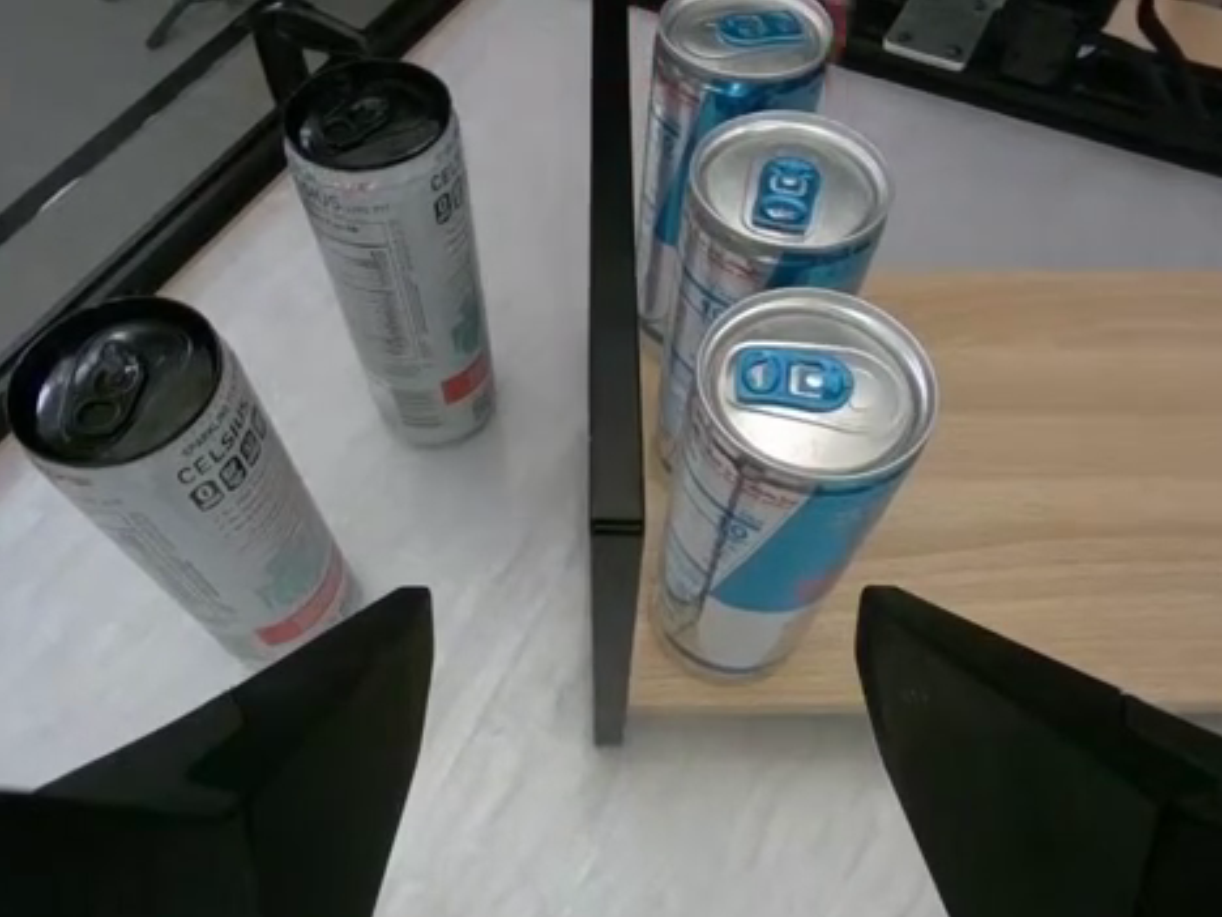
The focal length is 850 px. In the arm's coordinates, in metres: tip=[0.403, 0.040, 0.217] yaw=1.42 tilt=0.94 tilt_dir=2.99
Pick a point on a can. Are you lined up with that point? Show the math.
Can: at (810, 411)
Where the gripper would land if it went straight down: (588, 881)
Error right in the picture ≈ 0.043 m
Error up in the picture ≈ 0.065 m
Picture right, in the arm's axes = (cos(yaw), sin(yaw)) = (cos(1.42), sin(1.42)) = (0.150, 0.989)
Picture up, in the arm's axes = (-sin(yaw), cos(yaw)) = (-0.989, 0.150)
Move = error right * picture right + error up * picture up = 0.043 * (0.150, 0.989) + 0.065 * (-0.989, 0.150) = (-0.058, 0.052) m
Target = tip + move = (0.403, 0.040) + (-0.058, 0.052) = (0.345, 0.092) m
Length of the move = sqrt((-0.058)^2 + 0.052^2) = 0.078 m
Lined up (within 0.02 m)? 0.078 >= 0.02, so no
